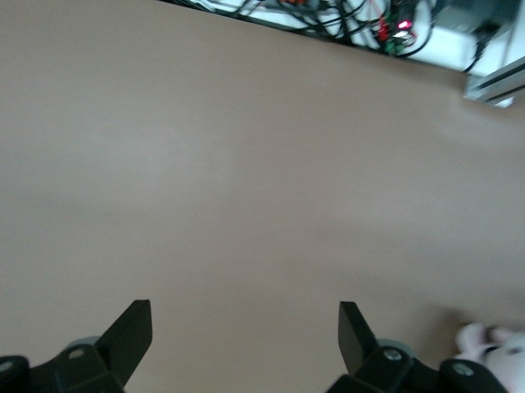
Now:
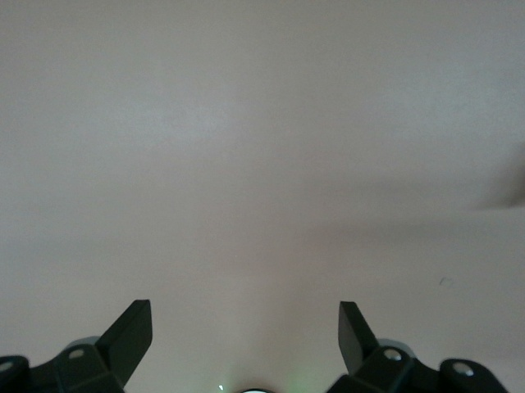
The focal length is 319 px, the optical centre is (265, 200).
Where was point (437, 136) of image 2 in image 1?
[354, 275]
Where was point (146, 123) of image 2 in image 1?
[66, 183]
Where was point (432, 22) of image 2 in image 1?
[370, 166]
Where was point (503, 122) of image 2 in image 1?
[419, 278]
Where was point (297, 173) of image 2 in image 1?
[206, 276]
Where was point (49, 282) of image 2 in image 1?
out of view
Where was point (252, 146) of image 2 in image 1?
[167, 236]
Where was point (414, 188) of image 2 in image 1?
[321, 321]
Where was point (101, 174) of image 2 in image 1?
[1, 222]
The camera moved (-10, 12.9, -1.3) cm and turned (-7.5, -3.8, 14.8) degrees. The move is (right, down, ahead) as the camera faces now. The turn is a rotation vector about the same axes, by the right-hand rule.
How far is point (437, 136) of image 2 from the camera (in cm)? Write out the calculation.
Same point in image 1: (354, 275)
Lens distortion: small
With the camera's turn undone = (354, 275) rotated by (7.5, 3.8, -14.8) degrees = (386, 206)
Parallax in y = 206 − 136 = 70 px
Pixels from centre = 206 − 200 = 6 px
Depth = (focal length × move down − pixels from centre × move ahead) ÷ parallax = (319 × 12.9 − 6 × (-1.3)) ÷ 70 = (4115.1 − (-7.8)) ÷ 70 = 4122.9 ÷ 70 = 58.9 cm
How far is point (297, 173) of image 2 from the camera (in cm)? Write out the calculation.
Same point in image 1: (206, 276)
Lens distortion: small
With the camera's turn undone = (206, 276) rotated by (7.5, 3.8, -14.8) degrees = (244, 242)
Parallax in y = 242 − 173 = 69 px
Pixels from centre = 242 − 200 = 42 px
Depth = (focal length × move down − pixels from centre × move ahead) ÷ parallax = (319 × 12.9 − 42 × (-1.3)) ÷ 69 = (4115.1 − (-54.6)) ÷ 69 = 4169.7 ÷ 69 = 60.4 cm
